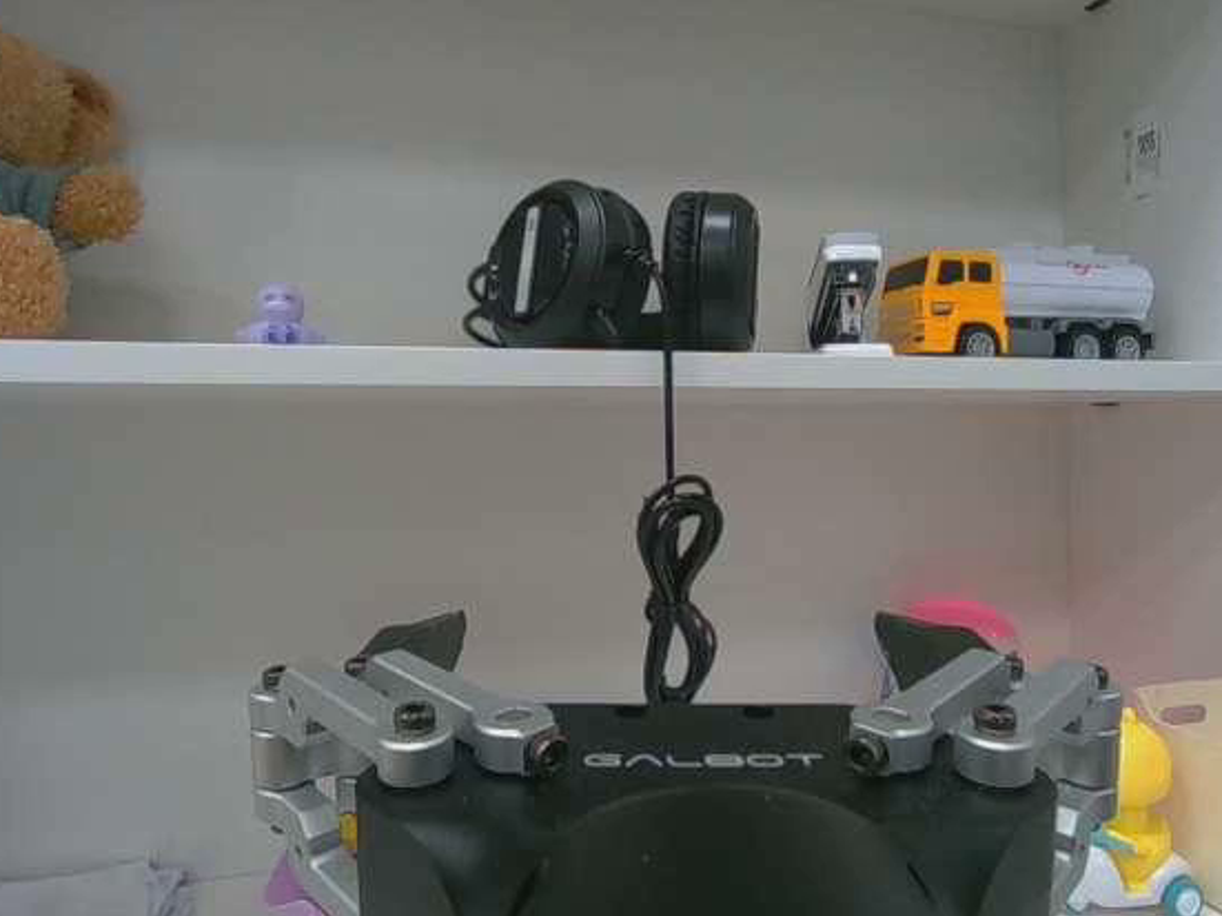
### What's the span of the headphones near x=564, y=273 along its longest direction? A rough figure will do.
approximately 15 centimetres

